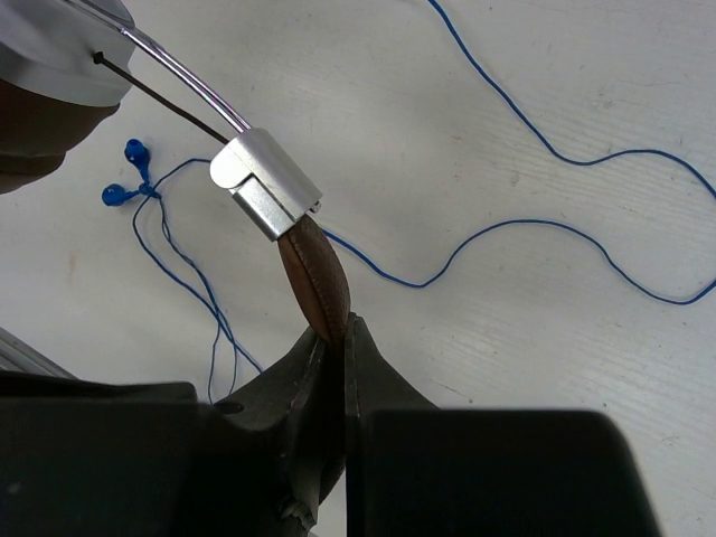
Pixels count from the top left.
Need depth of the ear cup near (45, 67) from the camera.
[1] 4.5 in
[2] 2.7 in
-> 1
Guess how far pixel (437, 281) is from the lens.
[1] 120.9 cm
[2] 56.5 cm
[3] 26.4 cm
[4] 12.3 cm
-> 3
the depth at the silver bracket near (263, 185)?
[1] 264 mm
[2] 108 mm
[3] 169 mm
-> 2
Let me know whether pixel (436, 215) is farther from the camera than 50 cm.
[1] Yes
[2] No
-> 2
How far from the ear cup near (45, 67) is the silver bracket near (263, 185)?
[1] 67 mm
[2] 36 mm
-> 1
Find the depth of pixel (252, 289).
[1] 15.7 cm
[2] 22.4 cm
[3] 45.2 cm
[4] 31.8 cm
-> 4
